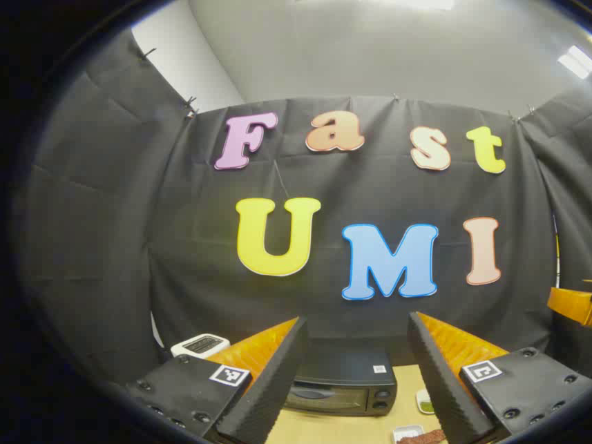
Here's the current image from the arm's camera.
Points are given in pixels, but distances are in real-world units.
1. Any idea how far the spot at <320, 114> is from the spot at <268, 70>? A rough figure will do.
1681 millimetres
2. Estimate how far from the lens the spot at <266, 248> is. A rough figure will do.
843 millimetres
3. So how far away from us is the spot at <268, 70> in this picture? A rough figure will do.
1870 millimetres
4. In the actual world, the spot at <381, 278> is how far from the spot at <266, 248>? A rough figure will do.
444 millimetres
5. Work out how far the spot at <481, 205> is from the camera's viewpoint. A rough figure will do.
655 millimetres
6. Say which is more distant from the camera: the spot at <320, 114> or the spot at <381, 278>.
the spot at <320, 114>
